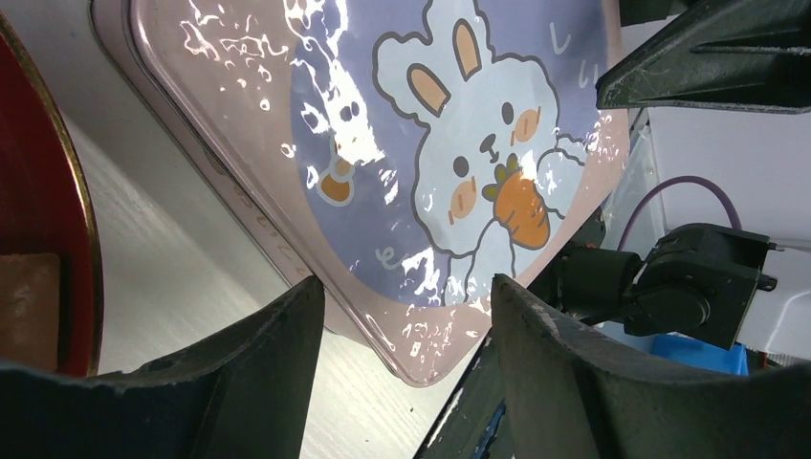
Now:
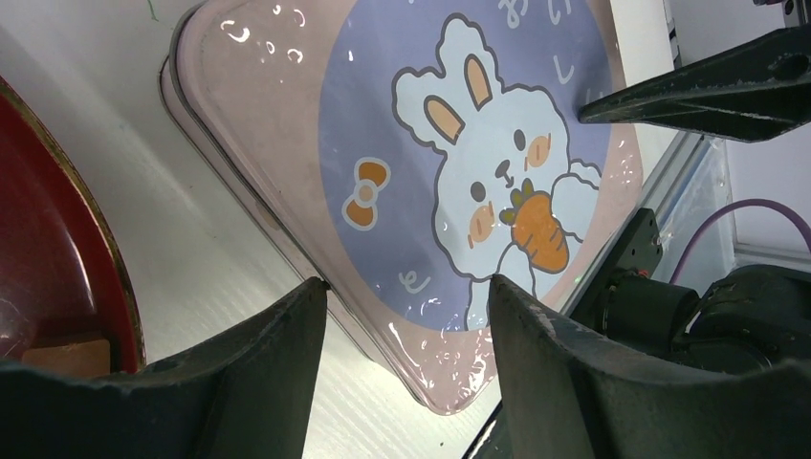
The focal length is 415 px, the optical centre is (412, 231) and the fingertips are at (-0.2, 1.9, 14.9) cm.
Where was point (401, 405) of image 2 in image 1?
[372, 377]
